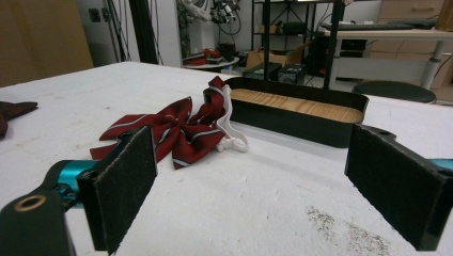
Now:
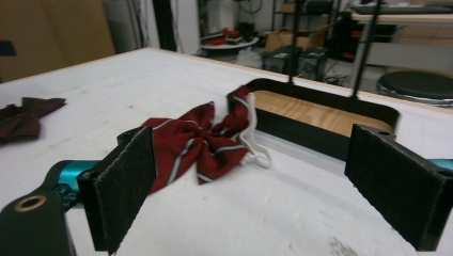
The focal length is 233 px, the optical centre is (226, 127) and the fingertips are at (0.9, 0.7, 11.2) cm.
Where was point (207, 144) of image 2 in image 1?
[183, 133]
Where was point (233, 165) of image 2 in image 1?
[210, 150]
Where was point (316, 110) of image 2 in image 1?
[292, 102]
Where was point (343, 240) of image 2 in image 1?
[320, 208]
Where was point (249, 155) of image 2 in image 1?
[225, 139]
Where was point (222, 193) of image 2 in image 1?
[199, 175]
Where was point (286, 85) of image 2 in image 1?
[262, 82]
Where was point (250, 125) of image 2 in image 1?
[226, 113]
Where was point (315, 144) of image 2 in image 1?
[292, 130]
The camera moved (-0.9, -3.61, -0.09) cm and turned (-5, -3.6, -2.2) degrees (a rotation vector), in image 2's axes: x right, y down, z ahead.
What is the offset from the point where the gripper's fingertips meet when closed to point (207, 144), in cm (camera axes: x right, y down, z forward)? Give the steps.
In image 1: (183, 133)
Lens distortion: small
Without the rotation = (183, 133) rotated by (5, 3.6, 2.2) degrees = (198, 111)
Parallax in y = 111 - 144 = -33 px
Pixels from centre = 111 - 127 = -16 px
Depth = (focal length * move down - pixels from centre * move ahead) / parallax = (233 * (-3.61) - (-16) * (-0.09)) / (-33) = (-841.13 - 1.44) / (-33) = -842.57 / (-33) = 25.5 cm
Right of the camera = (x - centre x) * depth / focal length = (207 - 226) * 25.5 / 233 = -2.1 cm
Down from the camera = (y - centre y) * depth / focal length = (144 - 127) * 25.5 / 233 = 1.9 cm
From the fingertips = (right, down, depth) - fingertips = (-2.1, 1.9, 25.5) - (0.9, 0.7, 11.2) = (-3.0, 1.2, 14.3) cm
Is that point where the fingertips would close? no
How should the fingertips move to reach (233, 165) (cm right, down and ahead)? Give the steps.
In image 1: (210, 150)
Lens distortion: small
Without the rotation = (210, 150) rotated by (5, 3.6, 2.2) degrees = (224, 129)
Parallax in y = 129 - 165 = -36 px
Pixels from centre = 129 - 127 = 2 px
Depth = (focal length * move down - pixels from centre * move ahead) / parallax = (233 * (-3.61) - 2 * (-0.09)) / (-36) = (-841.13 - (-0.18)) / (-36) = -840.95 / (-36) = 23.4 cm
Right of the camera = (x - centre x) * depth / focal length = (233 - 226) * 23.4 / 233 = 0.7 cm
Down from the camera = (y - centre y) * depth / focal length = (165 - 127) * 23.4 / 233 = 3.8 cm
From the fingertips = (right, down, depth) - fingertips = (0.7, 3.8, 23.4) - (0.9, 0.7, 11.2) = (-0.2, 3.1, 12.2) cm
Is that point where the fingertips would close? no
